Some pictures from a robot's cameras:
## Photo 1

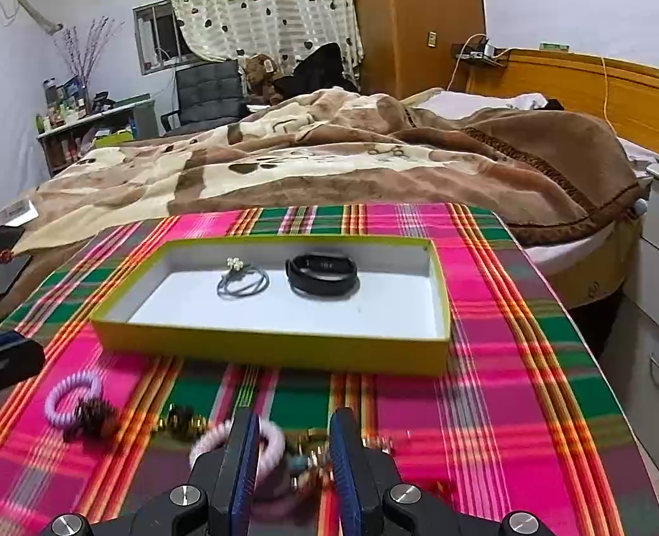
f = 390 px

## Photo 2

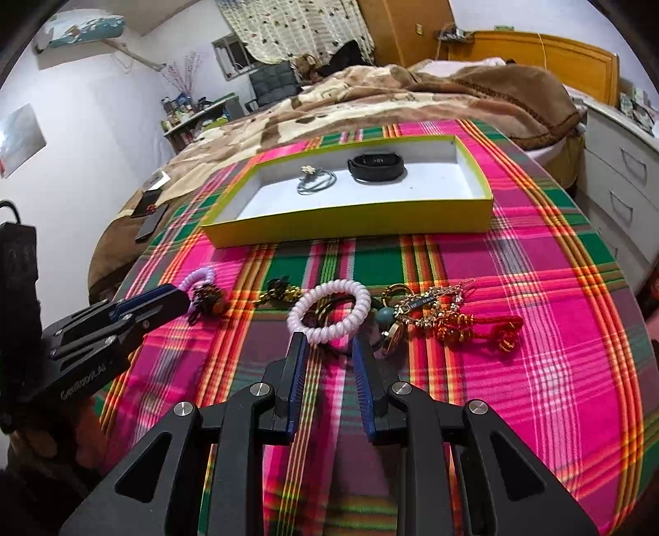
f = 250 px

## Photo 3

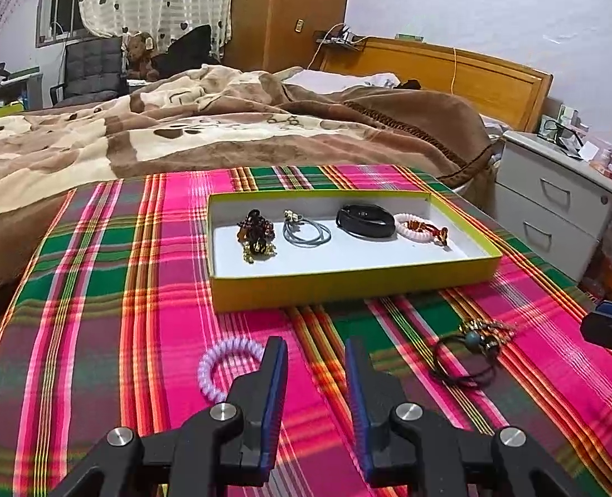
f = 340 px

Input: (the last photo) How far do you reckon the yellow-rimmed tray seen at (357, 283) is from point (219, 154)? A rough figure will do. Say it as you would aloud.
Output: Fifty-eight centimetres
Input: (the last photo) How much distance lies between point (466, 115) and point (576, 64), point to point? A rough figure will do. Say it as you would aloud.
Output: Sixty-six centimetres
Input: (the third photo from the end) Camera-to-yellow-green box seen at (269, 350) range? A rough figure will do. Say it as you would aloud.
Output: Twenty-six centimetres
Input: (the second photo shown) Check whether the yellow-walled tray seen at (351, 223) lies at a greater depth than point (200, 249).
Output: No
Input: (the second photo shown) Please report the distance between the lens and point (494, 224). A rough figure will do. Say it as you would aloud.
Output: Eighteen centimetres
